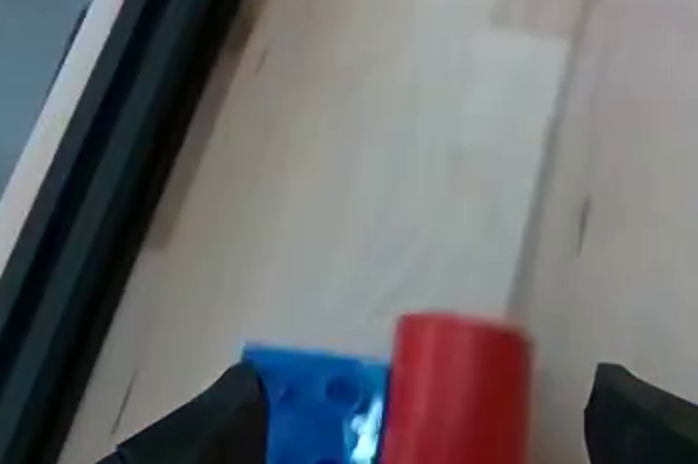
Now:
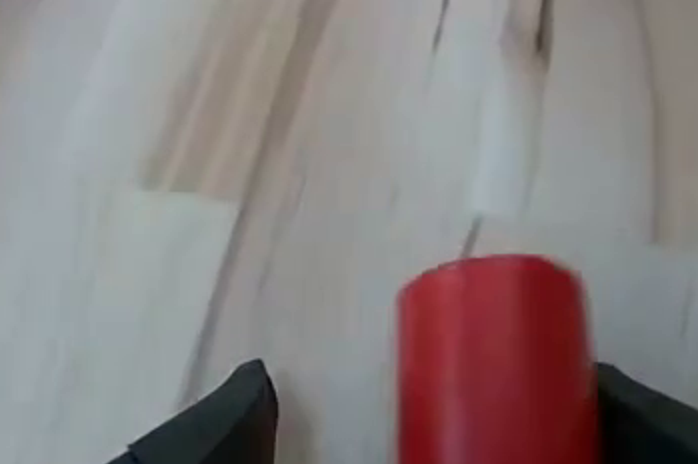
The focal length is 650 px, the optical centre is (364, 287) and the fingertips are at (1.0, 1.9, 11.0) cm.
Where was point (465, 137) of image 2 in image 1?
out of view
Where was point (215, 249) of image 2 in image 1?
[552, 79]
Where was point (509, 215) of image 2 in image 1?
out of view
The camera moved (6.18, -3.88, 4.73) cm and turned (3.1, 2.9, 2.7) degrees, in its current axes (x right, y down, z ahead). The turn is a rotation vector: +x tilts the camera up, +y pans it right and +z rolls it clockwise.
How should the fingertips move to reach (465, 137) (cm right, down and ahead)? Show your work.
In image 1: out of view, so can't triangulate
Depth ≈ 11.5 cm
Right of the camera = (x - centre x) * depth / focal length = (465 - 364) * 11.5 / 650 = 1.8 cm
Down from the camera = (y - centre y) * depth / focal length = (137 - 287) * 11.5 / 650 = -2.7 cm
From the fingertips = (right, down, depth) - fingertips = (1.8, -2.7, 11.5) - (1.0, 1.9, 11.0) = (0.8, -4.6, 0.5) cm
Between the fingers? no
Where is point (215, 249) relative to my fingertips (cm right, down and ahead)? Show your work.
In image 1: (552, 79)
Lens distortion: small
Corrected for the turn = (552, 79) rotated by (-3.1, -2.9, -2.7) degrees = (505, 112)
Shift in x = 505 - 215 = 290 px
Pixels from centre = 505 - 364 = 141 px
Depth = (focal length * move right - pixels from centre * move ahead) / shift = (650 * 6.18 - 141 * 4.73) / 290 = (4017 - 666.93) / 290 = 3350.07 / 290 = 11.6 cm
Right of the camera = (x - centre x) * depth / focal length = (215 - 364) * 11.6 / 650 = -2.7 cm
Down from the camera = (y - centre y) * depth / focal length = (249 - 287) * 11.6 / 650 = -0.7 cm
From the fingertips = (right, down, depth) - fingertips = (-2.7, -0.7, 11.6) - (1.0, 1.9, 11.0) = (-3.7, -2.6, 0.6) cm
Between the fingers? no
